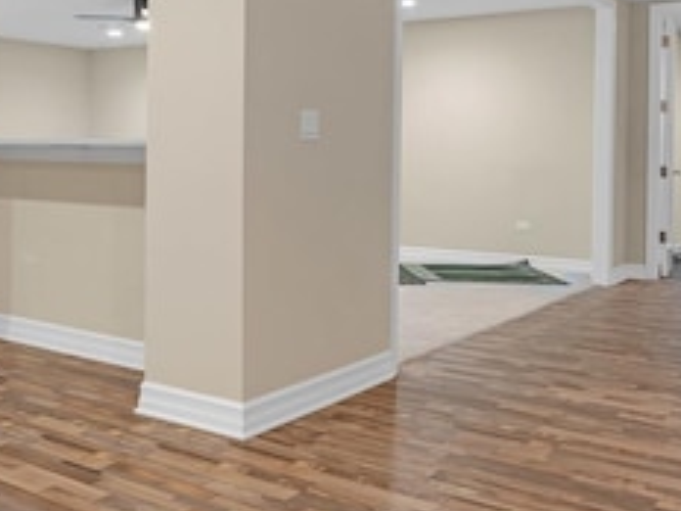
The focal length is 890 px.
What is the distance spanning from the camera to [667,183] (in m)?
8.70

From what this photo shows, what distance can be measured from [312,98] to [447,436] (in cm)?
143

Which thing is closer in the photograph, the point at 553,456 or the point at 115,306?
the point at 553,456

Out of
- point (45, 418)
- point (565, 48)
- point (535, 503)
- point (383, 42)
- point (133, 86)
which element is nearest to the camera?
point (535, 503)

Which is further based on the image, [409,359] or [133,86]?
[133,86]

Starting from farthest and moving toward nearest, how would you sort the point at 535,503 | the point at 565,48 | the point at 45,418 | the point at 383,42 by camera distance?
the point at 565,48
the point at 383,42
the point at 45,418
the point at 535,503

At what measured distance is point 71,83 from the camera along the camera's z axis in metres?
11.8

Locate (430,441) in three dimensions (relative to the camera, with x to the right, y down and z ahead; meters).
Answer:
(0.31, 0.68, 3.44)

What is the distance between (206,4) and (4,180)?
208 centimetres

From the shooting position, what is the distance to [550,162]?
8.81 meters

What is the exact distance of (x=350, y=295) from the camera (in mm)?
4051

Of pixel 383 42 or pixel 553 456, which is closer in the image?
pixel 553 456

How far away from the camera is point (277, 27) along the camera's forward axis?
340 cm

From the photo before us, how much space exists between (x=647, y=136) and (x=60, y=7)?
5767 millimetres

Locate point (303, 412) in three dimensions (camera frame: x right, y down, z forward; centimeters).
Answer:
(-17, 63, 370)

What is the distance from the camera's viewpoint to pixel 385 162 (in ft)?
13.9

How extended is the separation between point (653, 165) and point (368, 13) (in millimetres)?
4973

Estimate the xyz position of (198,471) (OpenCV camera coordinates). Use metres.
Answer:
(-0.49, 0.71, 3.00)

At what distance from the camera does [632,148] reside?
324 inches

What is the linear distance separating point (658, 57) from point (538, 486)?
20.0 ft

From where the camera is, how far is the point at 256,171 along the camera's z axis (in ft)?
11.0

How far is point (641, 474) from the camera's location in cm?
319

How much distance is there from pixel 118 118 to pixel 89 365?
8.08m
